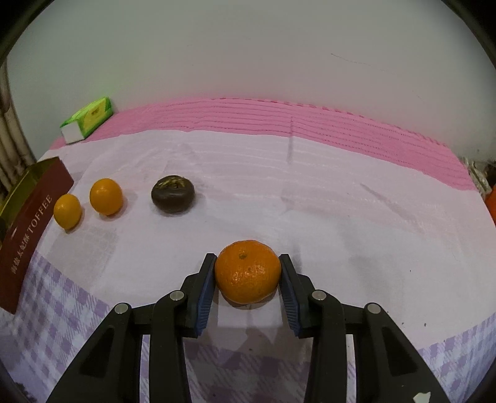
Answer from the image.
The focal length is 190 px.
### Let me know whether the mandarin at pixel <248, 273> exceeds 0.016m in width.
Yes.

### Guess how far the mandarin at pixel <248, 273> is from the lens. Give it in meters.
0.093

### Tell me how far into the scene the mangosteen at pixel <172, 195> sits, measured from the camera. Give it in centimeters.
14.6

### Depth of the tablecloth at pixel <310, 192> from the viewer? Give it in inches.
6.7

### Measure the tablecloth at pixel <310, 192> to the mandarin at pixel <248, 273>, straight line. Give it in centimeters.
10.7

